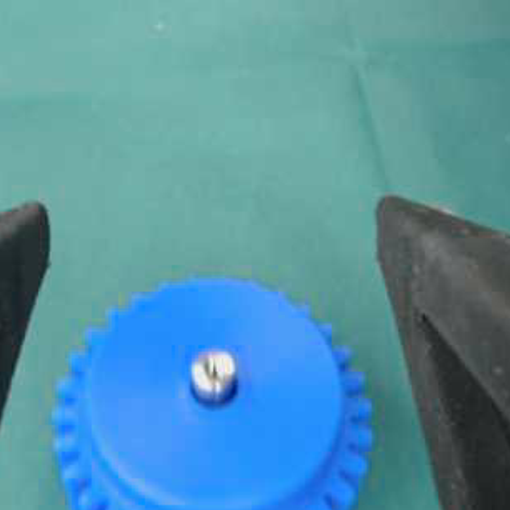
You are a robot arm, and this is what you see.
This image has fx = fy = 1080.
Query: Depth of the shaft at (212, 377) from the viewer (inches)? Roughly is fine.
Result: 11 inches
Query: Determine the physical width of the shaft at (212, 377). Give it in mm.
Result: 12 millimeters
